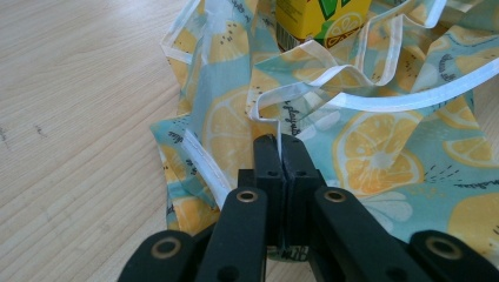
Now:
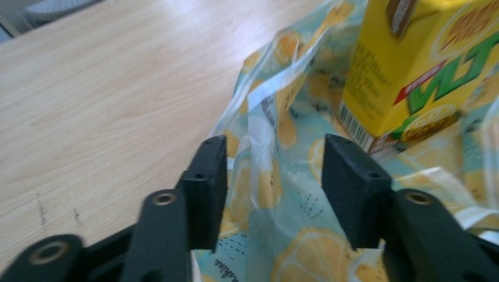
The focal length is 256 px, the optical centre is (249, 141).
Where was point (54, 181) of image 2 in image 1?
[10, 107]
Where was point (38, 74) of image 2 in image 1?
out of view
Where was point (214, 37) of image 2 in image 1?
out of view
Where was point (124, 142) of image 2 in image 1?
[81, 71]
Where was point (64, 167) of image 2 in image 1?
[19, 95]
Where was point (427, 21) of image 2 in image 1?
out of view
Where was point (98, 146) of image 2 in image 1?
[54, 76]
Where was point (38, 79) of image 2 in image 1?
out of view
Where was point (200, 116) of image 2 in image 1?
[154, 47]
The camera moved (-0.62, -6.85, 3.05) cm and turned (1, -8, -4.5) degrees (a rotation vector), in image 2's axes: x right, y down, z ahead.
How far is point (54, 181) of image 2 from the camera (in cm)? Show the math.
Same point in image 1: (10, 107)
Lens distortion: small
Without the rotation = (10, 107) rotated by (-1, 8, 4.5) degrees = (73, 100)
Shift in y = 100 - 181 = -81 px
Pixels from centre = 100 - 141 = -41 px
Depth = (focal length * move down - pixels from centre * move ahead) / shift = (256 * (-6.85) - (-41) * 3.05) / (-81) = (-1753.6 - (-125.05)) / (-81) = -1628.55 / (-81) = 20.1 cm
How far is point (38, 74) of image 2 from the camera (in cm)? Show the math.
Same point in image 1: out of view, so can't triangulate
Depth ≈ 27.8 cm
